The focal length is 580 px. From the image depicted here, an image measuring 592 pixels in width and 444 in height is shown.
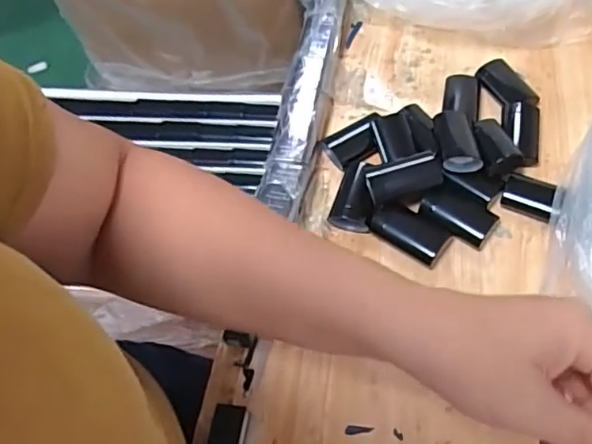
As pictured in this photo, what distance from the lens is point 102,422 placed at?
0.715 feet

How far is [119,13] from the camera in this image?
1.271 meters

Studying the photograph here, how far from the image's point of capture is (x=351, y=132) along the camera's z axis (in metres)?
0.508

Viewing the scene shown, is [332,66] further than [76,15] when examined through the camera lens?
No

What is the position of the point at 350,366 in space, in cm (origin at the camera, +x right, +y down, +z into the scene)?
(4.0, 10.0, 41.1)

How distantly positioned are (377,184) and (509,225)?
0.111 meters

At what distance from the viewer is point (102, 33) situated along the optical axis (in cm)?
136.3

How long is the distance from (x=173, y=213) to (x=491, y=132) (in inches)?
11.06

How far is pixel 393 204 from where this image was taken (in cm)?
45.3

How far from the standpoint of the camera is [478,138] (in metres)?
0.478

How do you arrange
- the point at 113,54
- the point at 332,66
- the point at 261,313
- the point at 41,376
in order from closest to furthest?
1. the point at 41,376
2. the point at 261,313
3. the point at 332,66
4. the point at 113,54

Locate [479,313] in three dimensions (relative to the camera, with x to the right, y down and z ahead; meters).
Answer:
(0.085, 0.042, 0.259)

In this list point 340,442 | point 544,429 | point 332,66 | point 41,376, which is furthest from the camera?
point 332,66

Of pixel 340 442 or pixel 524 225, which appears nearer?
pixel 340 442

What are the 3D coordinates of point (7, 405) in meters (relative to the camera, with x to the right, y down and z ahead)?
(-0.081, 0.053, 0.192)

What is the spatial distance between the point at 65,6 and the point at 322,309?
125.6cm

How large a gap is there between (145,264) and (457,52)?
370 mm

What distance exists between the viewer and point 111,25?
1323 mm

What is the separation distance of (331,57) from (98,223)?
0.972ft

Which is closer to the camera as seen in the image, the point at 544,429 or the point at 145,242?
the point at 544,429

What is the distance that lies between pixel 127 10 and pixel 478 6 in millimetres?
955

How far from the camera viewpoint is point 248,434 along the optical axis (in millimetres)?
401

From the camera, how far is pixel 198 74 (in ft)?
4.501
